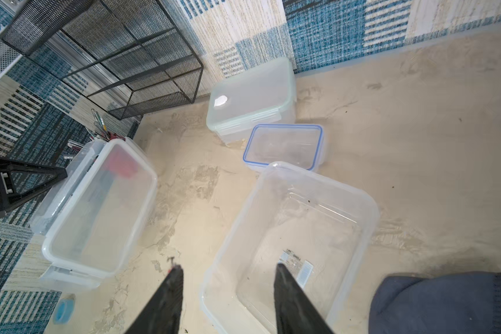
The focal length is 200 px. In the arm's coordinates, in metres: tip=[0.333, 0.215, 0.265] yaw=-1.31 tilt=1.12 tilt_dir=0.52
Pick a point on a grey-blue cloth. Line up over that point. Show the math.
Grey-blue cloth: at (457, 307)
Going straight down, the gripper lands at: (310, 300)
Error right in the picture ≈ 0.147 m
Error up in the picture ≈ -0.007 m
Picture right, in the arm's axes = (cos(yaw), sin(yaw)) = (cos(-1.31), sin(-1.31)) = (0.258, -0.966)
Picture up, in the arm's axes = (-sin(yaw), cos(yaw)) = (0.966, 0.258)
Move = error right × picture right + error up × picture up = 0.147 × (0.258, -0.966) + (-0.007) × (0.966, 0.258) = (0.031, -0.144) m
New position = tip + move = (0.333, 0.215) + (0.031, -0.144) = (0.364, 0.071) m
Length of the move = √(0.031² + (-0.144)²) = 0.147 m
Already lined up (within 0.02 m)? 0.147 ≥ 0.02, so no
